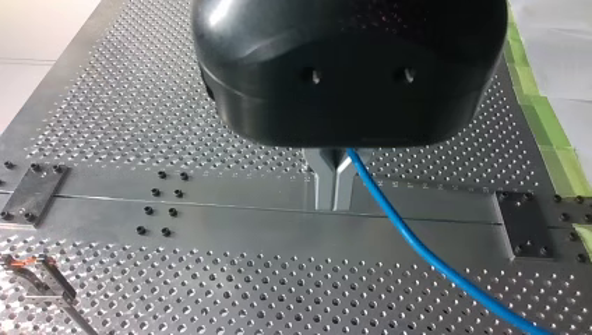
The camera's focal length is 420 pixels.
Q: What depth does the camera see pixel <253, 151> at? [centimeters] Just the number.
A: 61.1
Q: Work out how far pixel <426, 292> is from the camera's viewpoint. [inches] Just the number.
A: 18.8
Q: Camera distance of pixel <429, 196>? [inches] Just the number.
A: 22.1
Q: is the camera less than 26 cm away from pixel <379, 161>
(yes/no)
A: no
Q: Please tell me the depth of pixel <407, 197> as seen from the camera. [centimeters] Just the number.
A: 56.1
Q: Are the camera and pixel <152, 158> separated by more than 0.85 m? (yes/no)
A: no
